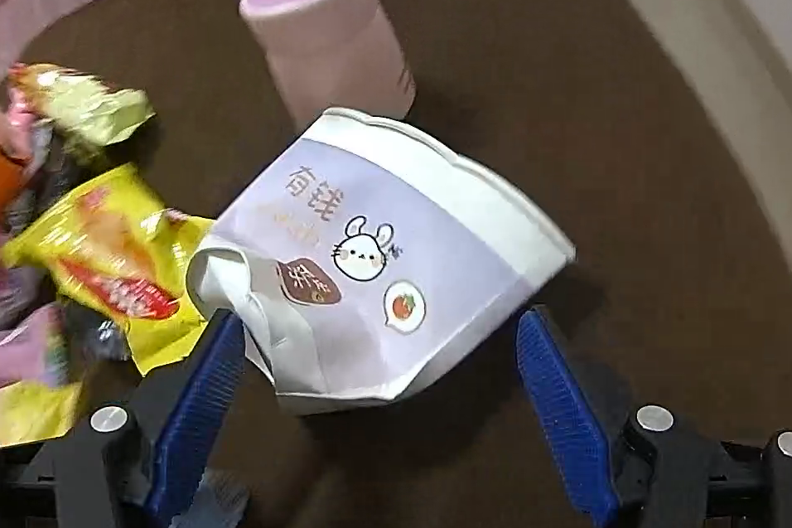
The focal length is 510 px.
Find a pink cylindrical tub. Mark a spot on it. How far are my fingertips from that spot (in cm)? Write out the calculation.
Where the fingertips would meet: pixel (385, 329), depth ≈ 12.9 cm
Pink cylindrical tub: pixel (330, 38), depth ≈ 17.1 cm
Ahead = object depth − fingertip depth = 17.1 − 12.9 = 4.2 cm
Right of the fingertips ≈ -1.8 cm
Down from the fingertips ≈ -8.8 cm
Distance = √(ahead² + right² + down²) = √(4.2² + (-1.8)² + (-8.8)²) = 9.9 cm
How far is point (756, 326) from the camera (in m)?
0.108
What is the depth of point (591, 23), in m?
0.209
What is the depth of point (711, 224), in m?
0.132
